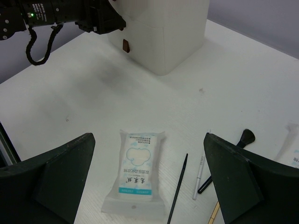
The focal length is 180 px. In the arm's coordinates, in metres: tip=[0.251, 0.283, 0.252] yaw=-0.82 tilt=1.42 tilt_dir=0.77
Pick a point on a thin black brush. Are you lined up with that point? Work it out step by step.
Thin black brush: pixel (177, 187)
Where the gripper would land if it went straight down: (162, 190)
Error right in the image ≈ 0.030 m
Error up in the image ≈ 0.006 m
Image right, in the arm's axes = (cos(yaw), sin(yaw)) = (cos(-0.82), sin(-0.82)) = (0.682, -0.731)
Image up, in the arm's axes = (-sin(yaw), cos(yaw)) = (0.731, 0.682)
Move = error right · image right + error up · image up = 0.030 · (0.682, -0.731) + 0.006 · (0.731, 0.682) = (0.025, -0.018) m
Goal = tip + move = (0.251, 0.283) + (0.025, -0.018) = (0.276, 0.265) m
Distance to move = √(0.025² + (-0.018)²) = 0.031 m
Lined up (within 0.02 m)? 0.031 ≥ 0.02, so no
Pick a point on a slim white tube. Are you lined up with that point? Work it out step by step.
Slim white tube: pixel (200, 176)
Where the gripper would land if it went straight down: (162, 190)
Error right in the image ≈ 0.076 m
Error up in the image ≈ 0.024 m
Image right, in the arm's axes = (cos(yaw), sin(yaw)) = (cos(-0.82), sin(-0.82)) = (0.682, -0.731)
Image up, in the arm's axes = (-sin(yaw), cos(yaw)) = (0.731, 0.682)
Move = error right · image right + error up · image up = 0.076 · (0.682, -0.731) + 0.024 · (0.731, 0.682) = (0.069, -0.039) m
Goal = tip + move = (0.251, 0.283) + (0.069, -0.039) = (0.320, 0.244) m
Distance to move = √(0.069² + (-0.039)²) = 0.079 m
Lined up (within 0.02 m)? 0.079 ≥ 0.02, so no
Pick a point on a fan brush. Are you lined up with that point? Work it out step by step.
Fan brush: pixel (245, 137)
Where the gripper would land if it went straight down: (162, 190)
Error right in the image ≈ 0.180 m
Error up in the image ≈ 0.102 m
Image right, in the arm's axes = (cos(yaw), sin(yaw)) = (cos(-0.82), sin(-0.82)) = (0.682, -0.731)
Image up, in the arm's axes = (-sin(yaw), cos(yaw)) = (0.731, 0.682)
Move = error right · image right + error up · image up = 0.180 · (0.682, -0.731) + 0.102 · (0.731, 0.682) = (0.197, -0.062) m
Goal = tip + move = (0.251, 0.283) + (0.197, -0.062) = (0.448, 0.221) m
Distance to move = √(0.197² + (-0.062)²) = 0.207 m
Lined up (within 0.02 m)? 0.207 ≥ 0.02, so no
